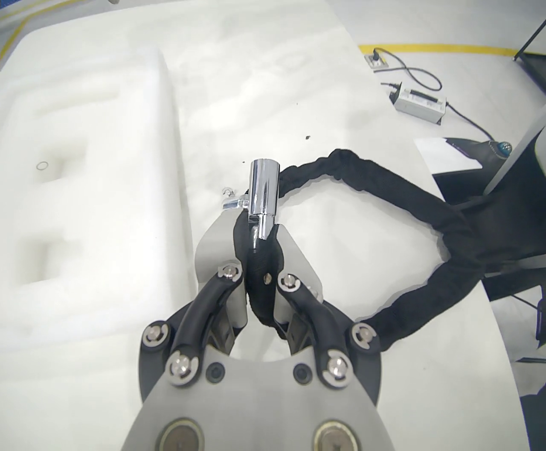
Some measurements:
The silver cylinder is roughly 1.7 centimeters across.
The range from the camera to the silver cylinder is 13.0 centimeters.
